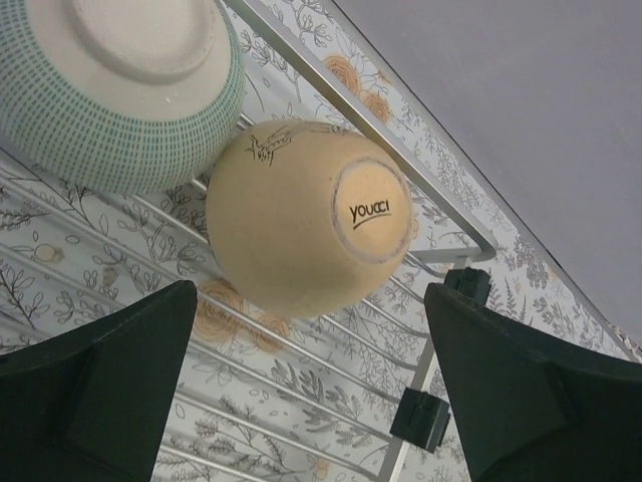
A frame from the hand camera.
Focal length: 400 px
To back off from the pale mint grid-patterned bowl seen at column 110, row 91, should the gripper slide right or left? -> right
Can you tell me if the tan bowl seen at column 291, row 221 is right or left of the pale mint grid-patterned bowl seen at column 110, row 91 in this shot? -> right
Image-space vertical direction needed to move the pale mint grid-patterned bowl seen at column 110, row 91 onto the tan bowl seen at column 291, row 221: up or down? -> down
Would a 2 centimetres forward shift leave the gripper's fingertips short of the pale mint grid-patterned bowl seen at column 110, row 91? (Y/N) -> Y
